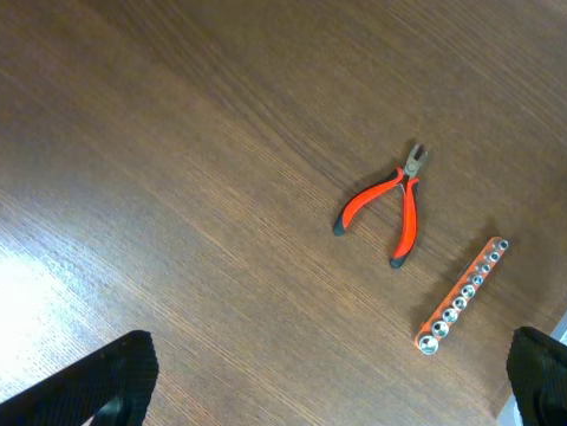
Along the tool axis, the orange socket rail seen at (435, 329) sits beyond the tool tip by 0.181m.
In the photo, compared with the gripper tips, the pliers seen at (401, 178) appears higher.
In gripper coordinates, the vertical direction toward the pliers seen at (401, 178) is down.
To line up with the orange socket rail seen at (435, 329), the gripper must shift right.
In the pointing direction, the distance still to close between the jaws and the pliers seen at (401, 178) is 0.252m.
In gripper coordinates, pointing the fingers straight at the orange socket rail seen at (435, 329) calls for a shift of 0.085m to the right and 0.161m down.
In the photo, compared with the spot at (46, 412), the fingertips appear higher.
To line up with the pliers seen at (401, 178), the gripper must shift right.
